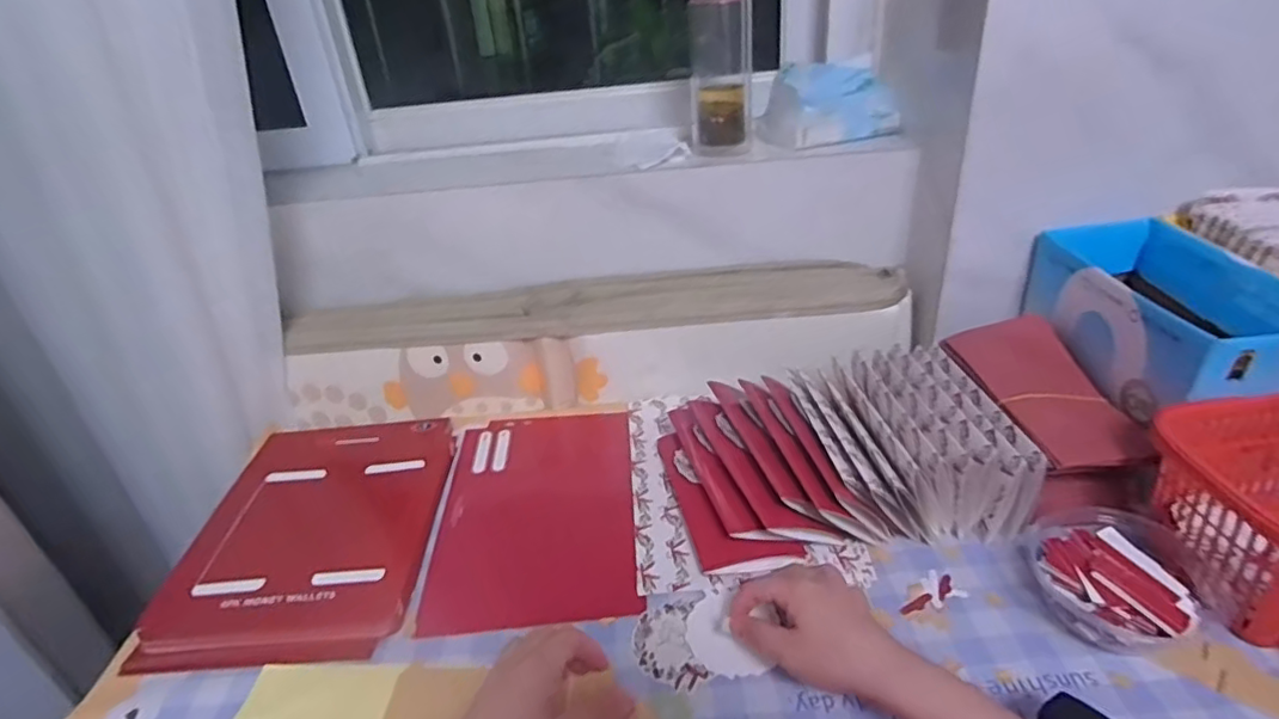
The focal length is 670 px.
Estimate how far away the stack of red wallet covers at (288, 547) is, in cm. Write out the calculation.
Endpoints: (122, 673), (448, 421)
Actual span ≈ 38.2 cm
Span in pixels = √((448 − 122)² + (673 − 421)²) = 412 px
Distance = focal length × actual span ÷ span in pixels = 670 × 38.2 ÷ 412 = 62.1 cm
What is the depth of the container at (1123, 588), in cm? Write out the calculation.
Endpoints: (1034, 579), (1192, 579)
Actual span ≈ 11.2 cm
Span in pixels = 1192 − 1034 = 158 px
Distance = focal length × actual span ÷ span in pixels = 670 × 11.2 ÷ 158 = 47.5 cm
